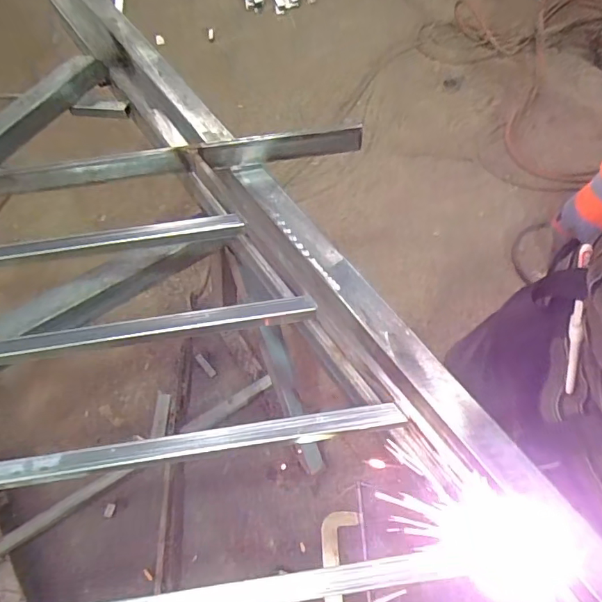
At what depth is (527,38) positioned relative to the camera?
1.924m

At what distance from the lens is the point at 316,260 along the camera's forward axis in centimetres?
56.8

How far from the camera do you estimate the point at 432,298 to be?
57.45 inches

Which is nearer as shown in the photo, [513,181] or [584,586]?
[584,586]

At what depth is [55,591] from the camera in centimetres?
112.5

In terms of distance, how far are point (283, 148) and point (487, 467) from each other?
43.1 centimetres

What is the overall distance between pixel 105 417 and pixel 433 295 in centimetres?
98.9

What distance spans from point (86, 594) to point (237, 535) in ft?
1.220

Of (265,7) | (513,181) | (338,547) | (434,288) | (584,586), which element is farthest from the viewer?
(265,7)

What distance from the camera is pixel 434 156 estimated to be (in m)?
1.665

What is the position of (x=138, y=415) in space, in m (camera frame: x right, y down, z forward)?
(-0.449, 0.316, 1.361)

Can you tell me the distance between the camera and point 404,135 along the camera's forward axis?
67.44 inches

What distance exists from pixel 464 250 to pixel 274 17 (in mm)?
1328

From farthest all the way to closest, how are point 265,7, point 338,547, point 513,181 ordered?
point 265,7 > point 513,181 > point 338,547

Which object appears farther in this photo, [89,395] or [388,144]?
[388,144]

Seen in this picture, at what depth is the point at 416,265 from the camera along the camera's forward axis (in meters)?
1.493

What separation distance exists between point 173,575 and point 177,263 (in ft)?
2.614

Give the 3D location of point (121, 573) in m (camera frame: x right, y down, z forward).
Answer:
(-0.431, 0.655, 1.181)

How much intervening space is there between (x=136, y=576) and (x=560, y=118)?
76.33 inches

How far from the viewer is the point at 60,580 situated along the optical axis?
1.130m

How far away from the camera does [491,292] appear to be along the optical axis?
4.770 feet

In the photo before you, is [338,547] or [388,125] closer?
[338,547]

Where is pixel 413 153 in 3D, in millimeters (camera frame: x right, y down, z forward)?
(383, -504, 1678)
